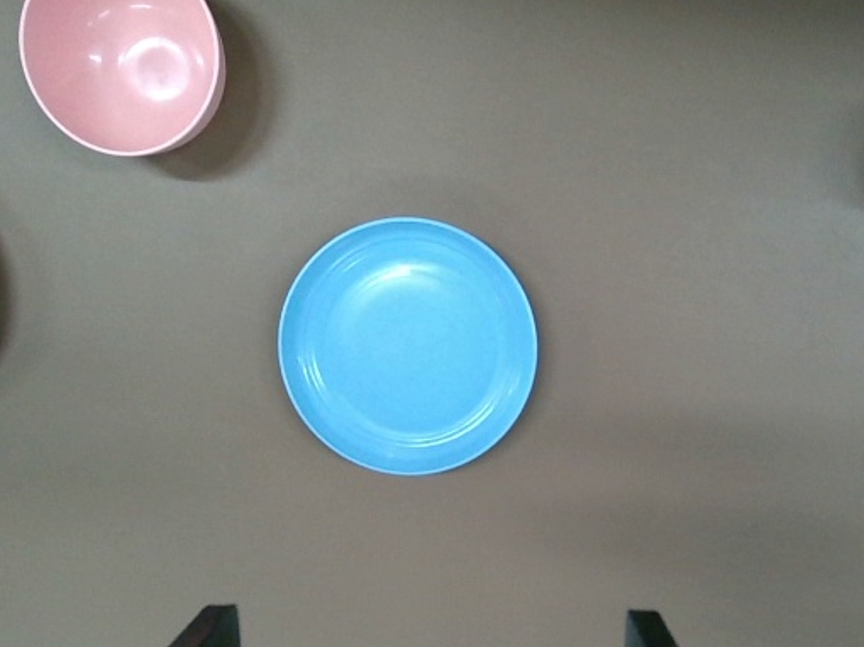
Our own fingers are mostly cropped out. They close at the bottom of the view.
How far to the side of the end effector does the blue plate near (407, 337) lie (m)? 0.045 meters left
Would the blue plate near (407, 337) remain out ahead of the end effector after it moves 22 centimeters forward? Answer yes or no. yes
